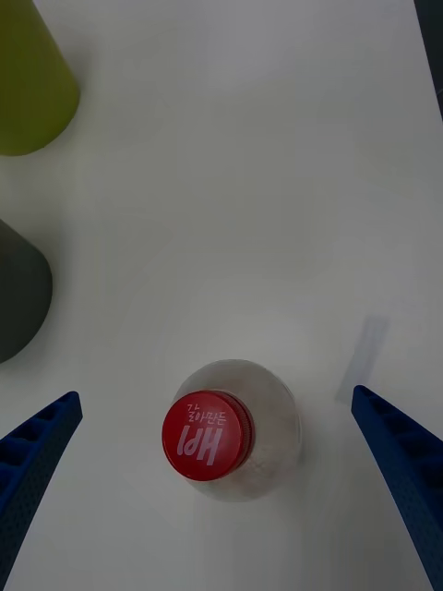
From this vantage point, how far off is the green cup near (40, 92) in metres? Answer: about 0.427 meters
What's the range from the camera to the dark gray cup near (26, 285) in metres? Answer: about 0.360 meters
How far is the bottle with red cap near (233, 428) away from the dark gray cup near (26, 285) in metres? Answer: about 0.315 meters
